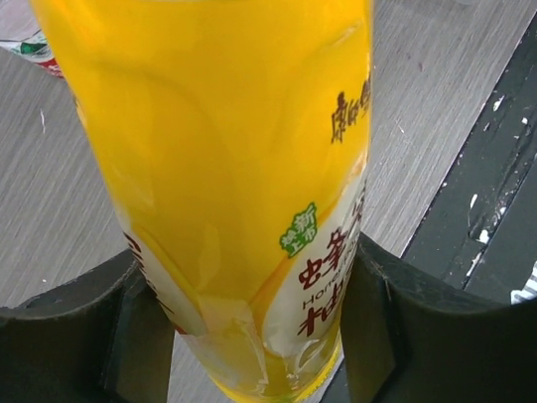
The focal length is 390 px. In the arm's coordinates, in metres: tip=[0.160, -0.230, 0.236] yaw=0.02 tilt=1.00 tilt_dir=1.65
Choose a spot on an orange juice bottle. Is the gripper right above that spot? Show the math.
Orange juice bottle: at (213, 55)
Going straight down, the gripper lands at: (258, 226)
Gap right in the image ≈ 0.005 m (measured in the arm's xy plane; from this camera angle, the point appears left of the landing spot)
Gap up in the image ≈ 0.022 m
Image right, in the arm's axes = (cos(yaw), sin(yaw)) = (cos(0.02), sin(0.02)) = (1.000, 0.020)
Image up, in the arm's axes = (-sin(yaw), cos(yaw)) = (-0.020, 1.000)
Move = gap right × image right + gap up × image up = 0.005 × (1.000, 0.020) + 0.022 × (-0.020, 1.000) = (0.005, 0.022) m
New position = tip + move = (0.160, -0.230) + (0.005, 0.022) = (0.165, -0.208) m
Distance to move = √(0.005² + 0.022²) = 0.023 m
Lined up (within 0.02 m)? 0.023 ≥ 0.02, so no
